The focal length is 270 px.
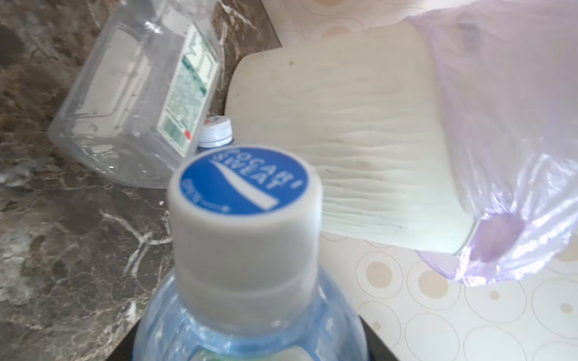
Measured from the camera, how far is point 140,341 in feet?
0.237

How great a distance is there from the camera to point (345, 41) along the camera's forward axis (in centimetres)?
29.6

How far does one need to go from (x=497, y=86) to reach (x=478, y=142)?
0.039 meters

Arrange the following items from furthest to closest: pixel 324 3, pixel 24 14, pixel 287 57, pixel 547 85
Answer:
pixel 324 3 → pixel 287 57 → pixel 547 85 → pixel 24 14

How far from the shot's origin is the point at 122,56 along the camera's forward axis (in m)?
0.120

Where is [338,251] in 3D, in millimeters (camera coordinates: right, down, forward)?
(122, 171, 743)

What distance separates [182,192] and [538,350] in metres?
0.839

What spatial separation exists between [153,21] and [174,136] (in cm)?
5.7

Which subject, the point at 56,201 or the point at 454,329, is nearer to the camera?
the point at 56,201

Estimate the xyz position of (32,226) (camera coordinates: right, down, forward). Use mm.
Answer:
(-127, 21, 119)

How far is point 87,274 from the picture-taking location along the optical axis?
5.91 inches

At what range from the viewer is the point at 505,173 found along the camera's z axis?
8.97 inches

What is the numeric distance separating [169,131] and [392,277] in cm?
69.7

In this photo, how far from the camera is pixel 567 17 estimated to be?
0.762ft

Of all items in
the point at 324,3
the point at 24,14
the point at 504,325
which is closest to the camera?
the point at 24,14

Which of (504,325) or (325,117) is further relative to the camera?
(504,325)

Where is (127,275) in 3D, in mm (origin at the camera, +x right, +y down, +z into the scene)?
(-114, 63, 181)

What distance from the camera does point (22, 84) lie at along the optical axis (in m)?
0.111

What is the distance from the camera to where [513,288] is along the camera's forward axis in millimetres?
661

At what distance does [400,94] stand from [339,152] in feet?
0.224

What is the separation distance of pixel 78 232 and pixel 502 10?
0.356 metres

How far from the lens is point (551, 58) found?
0.222 m
